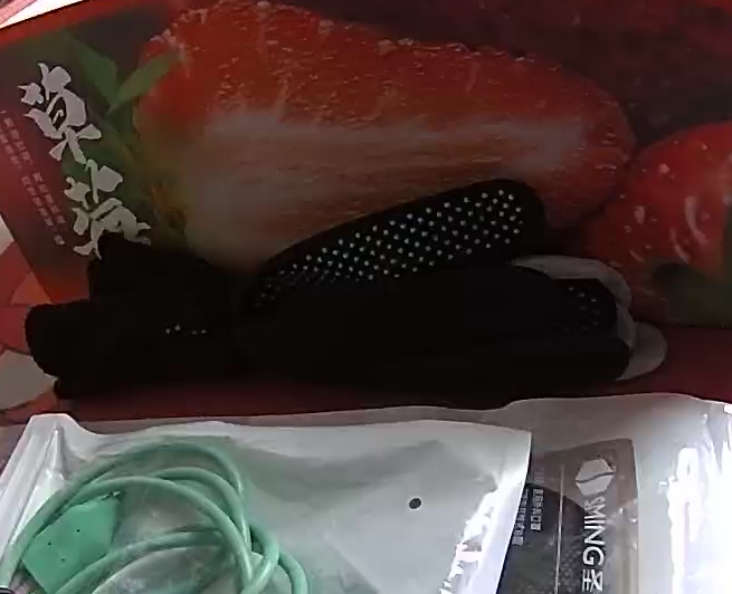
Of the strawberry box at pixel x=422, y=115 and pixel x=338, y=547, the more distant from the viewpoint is the strawberry box at pixel x=422, y=115.
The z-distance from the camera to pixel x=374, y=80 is 232 mm.
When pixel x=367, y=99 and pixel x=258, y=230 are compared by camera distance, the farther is pixel x=258, y=230.
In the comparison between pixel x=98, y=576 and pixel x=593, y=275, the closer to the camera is pixel x=98, y=576.
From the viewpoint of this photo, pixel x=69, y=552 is 178 mm away.
